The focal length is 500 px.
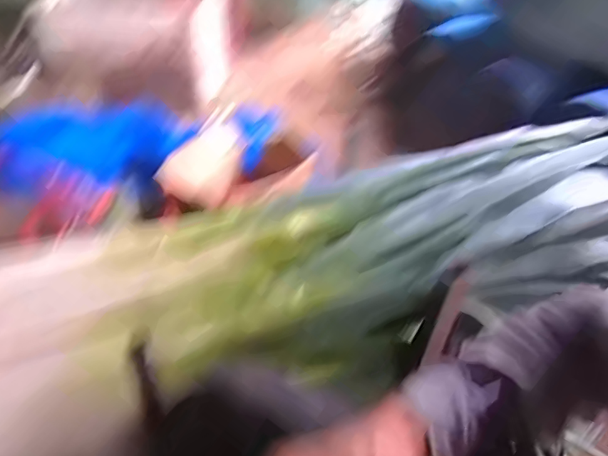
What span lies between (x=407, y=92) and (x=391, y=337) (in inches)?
59.19

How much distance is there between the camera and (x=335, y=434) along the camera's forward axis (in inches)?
9.80

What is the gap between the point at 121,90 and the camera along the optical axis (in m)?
1.880

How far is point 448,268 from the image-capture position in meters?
0.558

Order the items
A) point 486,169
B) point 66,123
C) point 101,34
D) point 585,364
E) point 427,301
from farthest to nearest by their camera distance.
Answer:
point 101,34, point 66,123, point 486,169, point 427,301, point 585,364

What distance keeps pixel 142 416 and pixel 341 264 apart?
27.7cm

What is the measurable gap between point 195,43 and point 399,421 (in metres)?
1.984

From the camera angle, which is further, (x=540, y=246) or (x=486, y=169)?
(x=486, y=169)

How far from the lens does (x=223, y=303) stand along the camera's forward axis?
573 millimetres

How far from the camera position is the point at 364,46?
2168mm

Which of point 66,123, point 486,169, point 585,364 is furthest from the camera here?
point 66,123

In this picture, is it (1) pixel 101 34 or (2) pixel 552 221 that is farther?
(1) pixel 101 34

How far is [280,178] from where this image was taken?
1148 millimetres

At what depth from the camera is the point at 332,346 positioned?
0.567 metres

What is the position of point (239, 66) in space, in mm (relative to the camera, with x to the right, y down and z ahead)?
(-258, -634, 2119)

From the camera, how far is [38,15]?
168.5cm

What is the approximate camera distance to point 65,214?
112.2 cm

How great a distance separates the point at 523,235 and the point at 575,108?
30.29 inches

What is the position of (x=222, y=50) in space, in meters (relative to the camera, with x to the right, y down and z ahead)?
(-0.316, -0.675, 2.060)

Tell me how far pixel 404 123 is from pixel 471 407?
180.8cm

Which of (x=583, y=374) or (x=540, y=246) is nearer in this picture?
(x=583, y=374)

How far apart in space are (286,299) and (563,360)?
1.000 feet

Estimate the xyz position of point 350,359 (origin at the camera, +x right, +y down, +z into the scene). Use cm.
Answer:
(5.5, 15.5, 56.9)
